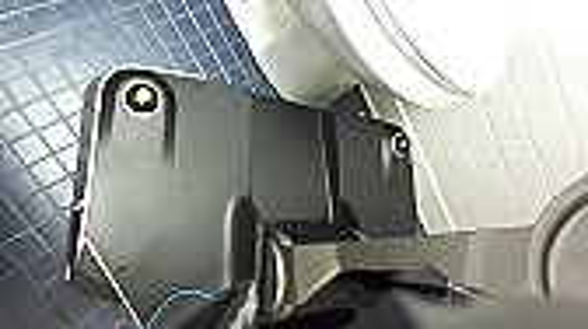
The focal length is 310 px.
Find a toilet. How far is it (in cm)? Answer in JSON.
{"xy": [418, 47], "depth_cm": 48.9}
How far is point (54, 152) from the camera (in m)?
0.62
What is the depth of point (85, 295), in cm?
63.9
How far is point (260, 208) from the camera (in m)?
0.55
